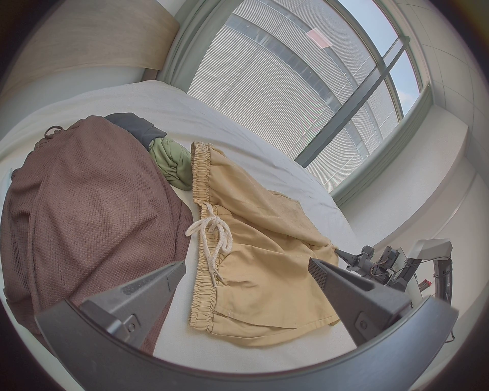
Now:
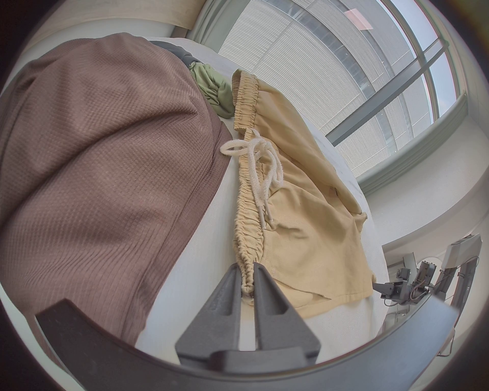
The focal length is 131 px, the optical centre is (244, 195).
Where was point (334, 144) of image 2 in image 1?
[306, 164]
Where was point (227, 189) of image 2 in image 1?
[189, 266]
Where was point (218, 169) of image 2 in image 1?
[181, 253]
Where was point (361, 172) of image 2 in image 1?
[336, 184]
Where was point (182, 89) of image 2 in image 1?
[142, 192]
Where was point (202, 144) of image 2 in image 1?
[165, 241]
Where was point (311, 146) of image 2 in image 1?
[258, 211]
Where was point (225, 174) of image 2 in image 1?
[187, 254]
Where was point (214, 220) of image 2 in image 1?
[182, 292]
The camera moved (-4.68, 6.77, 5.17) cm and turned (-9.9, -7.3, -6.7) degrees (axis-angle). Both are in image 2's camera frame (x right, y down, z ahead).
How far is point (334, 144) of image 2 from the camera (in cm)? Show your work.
Same point in image 1: (306, 164)
Lens distortion: too large to triangulate
Estimated depth ≈ 116.3 cm
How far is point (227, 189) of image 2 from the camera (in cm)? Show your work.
Same point in image 1: (189, 266)
Lens distortion: too large to triangulate
Estimated depth ≈ 13.6 cm
